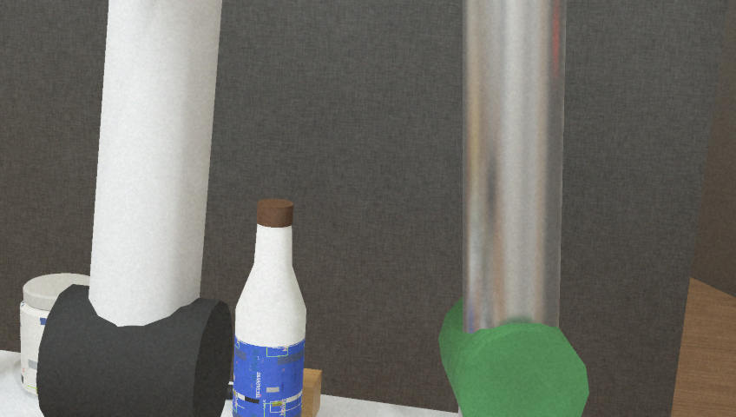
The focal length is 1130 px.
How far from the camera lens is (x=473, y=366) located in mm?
850

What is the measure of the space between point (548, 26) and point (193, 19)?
276 millimetres

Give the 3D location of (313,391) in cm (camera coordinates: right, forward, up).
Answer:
(-5.1, 105.6, -17.0)

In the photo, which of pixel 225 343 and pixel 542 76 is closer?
pixel 225 343

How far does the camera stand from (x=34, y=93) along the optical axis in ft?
4.92

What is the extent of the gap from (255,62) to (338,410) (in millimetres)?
517

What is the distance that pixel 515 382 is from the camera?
0.86 metres

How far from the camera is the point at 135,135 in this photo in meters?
0.66

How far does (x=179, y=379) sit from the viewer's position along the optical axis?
2.146ft

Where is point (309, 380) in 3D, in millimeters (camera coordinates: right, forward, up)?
(-55, 1065, -162)

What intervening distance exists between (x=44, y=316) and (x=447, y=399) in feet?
2.01

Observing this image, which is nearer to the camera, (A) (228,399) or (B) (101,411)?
(B) (101,411)

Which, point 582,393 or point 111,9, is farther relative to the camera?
point 582,393

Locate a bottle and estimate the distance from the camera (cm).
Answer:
[270, 323], 93.7 cm

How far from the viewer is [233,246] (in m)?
1.50

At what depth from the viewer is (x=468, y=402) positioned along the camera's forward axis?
2.813 ft

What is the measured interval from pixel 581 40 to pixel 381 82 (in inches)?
9.76

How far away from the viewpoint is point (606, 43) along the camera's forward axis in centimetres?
134.2
